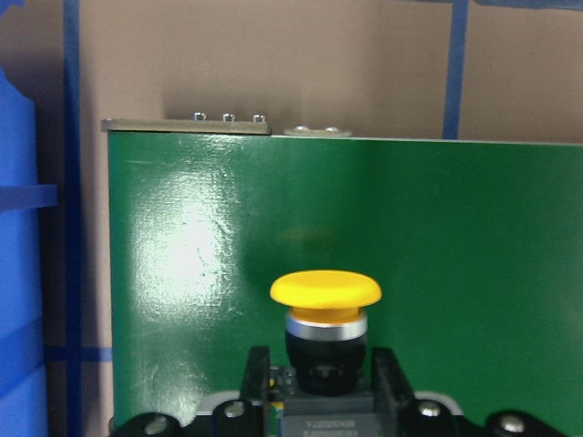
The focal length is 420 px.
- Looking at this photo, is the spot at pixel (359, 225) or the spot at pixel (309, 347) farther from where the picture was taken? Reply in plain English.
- The spot at pixel (359, 225) is further away.
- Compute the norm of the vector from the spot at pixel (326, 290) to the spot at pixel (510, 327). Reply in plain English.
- Around 12.0 cm, point to point.
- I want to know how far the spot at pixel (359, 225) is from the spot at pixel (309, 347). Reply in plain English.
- Close to 7.9 cm.
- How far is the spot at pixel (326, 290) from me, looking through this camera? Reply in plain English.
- That's 15.2 cm.
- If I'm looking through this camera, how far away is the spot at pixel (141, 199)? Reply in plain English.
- Its depth is about 20.2 cm.
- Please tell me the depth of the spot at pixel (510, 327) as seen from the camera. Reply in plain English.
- Roughly 21.4 cm from the viewpoint.
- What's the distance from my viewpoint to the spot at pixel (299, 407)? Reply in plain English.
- That's 11.7 cm.
